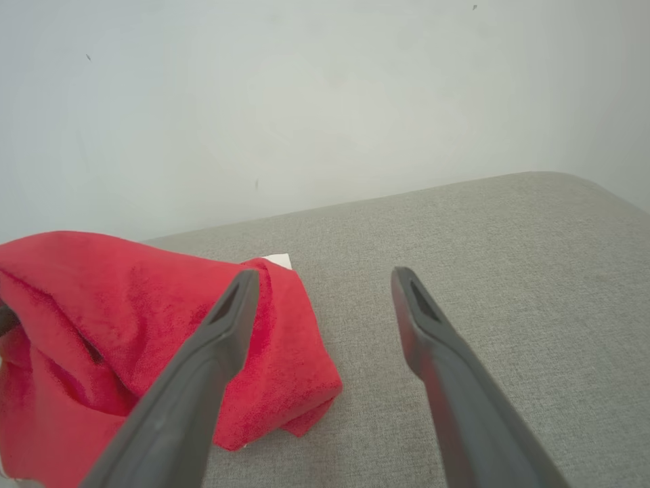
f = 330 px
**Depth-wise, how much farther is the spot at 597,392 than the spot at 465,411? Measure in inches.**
Roughly 4.5 inches.

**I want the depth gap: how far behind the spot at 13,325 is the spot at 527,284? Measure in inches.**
Roughly 3.2 inches.

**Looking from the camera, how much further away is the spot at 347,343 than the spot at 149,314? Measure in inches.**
Roughly 2.4 inches.

